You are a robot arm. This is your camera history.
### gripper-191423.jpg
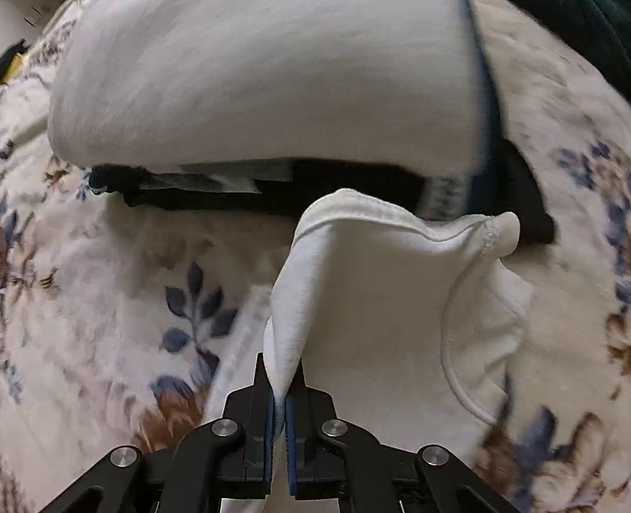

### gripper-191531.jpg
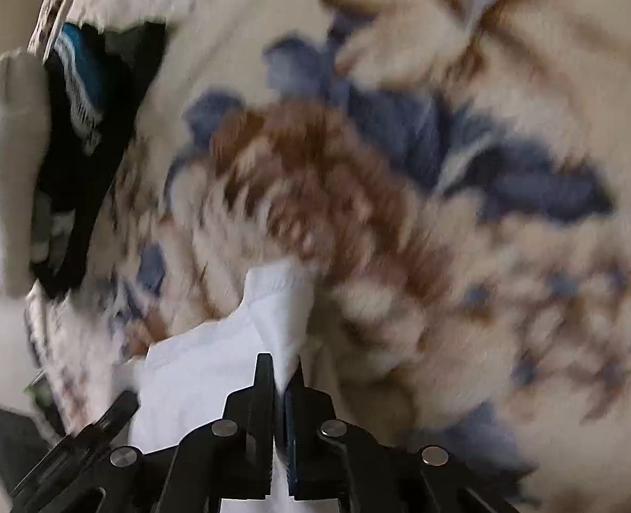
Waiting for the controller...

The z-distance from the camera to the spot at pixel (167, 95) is 0.205 m.
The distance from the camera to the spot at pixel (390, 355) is 0.137 m.
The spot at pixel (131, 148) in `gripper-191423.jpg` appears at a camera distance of 0.161 m.
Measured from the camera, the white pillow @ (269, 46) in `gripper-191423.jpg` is 0.117 m away.
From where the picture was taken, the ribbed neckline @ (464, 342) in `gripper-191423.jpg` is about 0.193 m away.
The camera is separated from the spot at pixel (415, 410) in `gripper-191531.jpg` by 0.131 m.
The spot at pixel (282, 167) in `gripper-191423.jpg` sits 0.181 m from the camera.
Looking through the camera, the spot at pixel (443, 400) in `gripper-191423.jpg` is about 0.190 m away.
